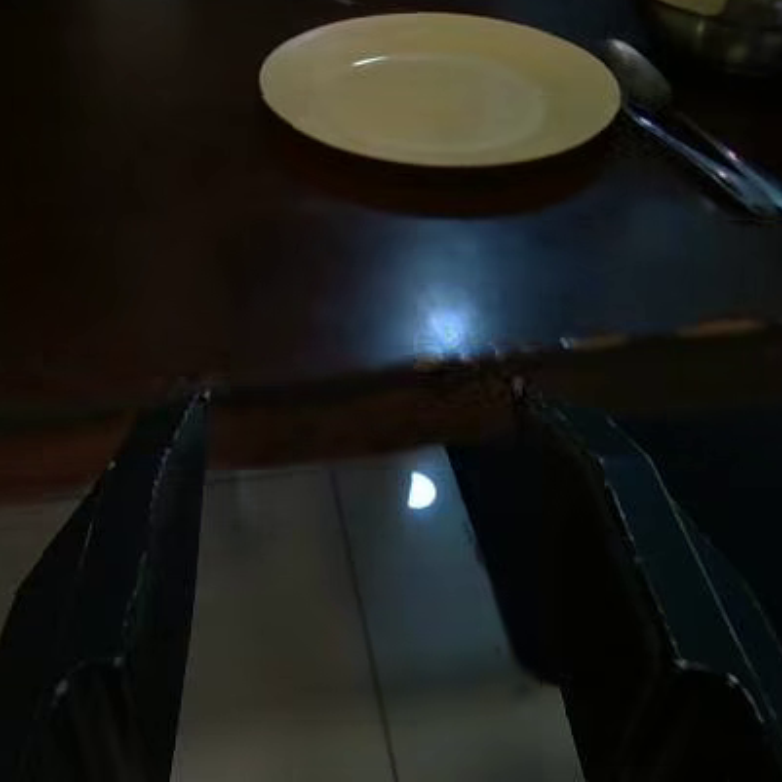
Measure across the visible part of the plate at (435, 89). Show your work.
Physical size ~ 18.9 cm
Edges: (262, 89), (617, 89)
Size in the image = 617 - 262 = 355 px
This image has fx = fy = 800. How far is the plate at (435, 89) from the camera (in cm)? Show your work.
Distance from the camera = focal length * physical size / size in the image = 800 * 18.9 / 355 = 42.6 cm
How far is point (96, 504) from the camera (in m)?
0.082
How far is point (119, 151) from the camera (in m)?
0.410
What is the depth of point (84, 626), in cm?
6.8
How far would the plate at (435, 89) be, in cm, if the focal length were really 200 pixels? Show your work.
Distance from the camera = focal length * physical size / size in the image = 200 * 18.9 / 355 = 10.6 cm
